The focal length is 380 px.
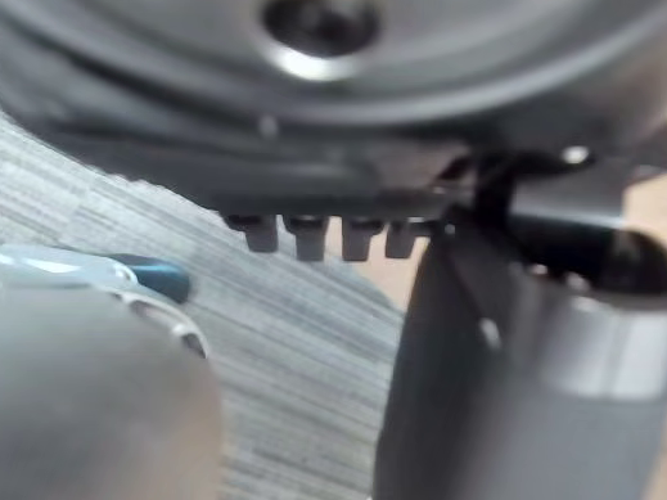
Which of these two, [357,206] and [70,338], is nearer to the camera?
[357,206]

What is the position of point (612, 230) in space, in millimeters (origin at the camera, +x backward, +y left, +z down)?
(-53, -39, -3)

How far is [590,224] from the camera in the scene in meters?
0.053

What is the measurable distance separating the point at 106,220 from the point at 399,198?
56.1 cm

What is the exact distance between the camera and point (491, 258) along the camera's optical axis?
5.2 cm

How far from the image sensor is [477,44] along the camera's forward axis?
4.5 centimetres

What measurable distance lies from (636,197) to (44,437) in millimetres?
238

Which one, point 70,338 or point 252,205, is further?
point 70,338

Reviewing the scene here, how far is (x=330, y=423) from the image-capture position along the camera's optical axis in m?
0.622

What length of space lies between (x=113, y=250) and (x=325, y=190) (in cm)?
55.3

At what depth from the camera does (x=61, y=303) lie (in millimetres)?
181

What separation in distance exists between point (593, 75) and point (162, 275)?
0.546m

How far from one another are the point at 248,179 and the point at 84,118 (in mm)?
21

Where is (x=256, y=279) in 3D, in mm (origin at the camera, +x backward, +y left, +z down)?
(-587, 118, 47)

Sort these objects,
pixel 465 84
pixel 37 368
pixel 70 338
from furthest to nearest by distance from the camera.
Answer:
pixel 70 338 > pixel 37 368 > pixel 465 84

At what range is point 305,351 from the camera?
609mm

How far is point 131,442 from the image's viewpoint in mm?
152

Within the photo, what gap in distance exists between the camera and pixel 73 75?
4.7 cm

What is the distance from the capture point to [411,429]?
2.37 inches

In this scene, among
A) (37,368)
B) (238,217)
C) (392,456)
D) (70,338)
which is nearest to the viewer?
(392,456)

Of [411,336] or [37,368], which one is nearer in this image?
[411,336]

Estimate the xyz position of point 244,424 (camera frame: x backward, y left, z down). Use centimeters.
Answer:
(-58.2, 13.8, 27.3)

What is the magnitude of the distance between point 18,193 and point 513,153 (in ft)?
2.020
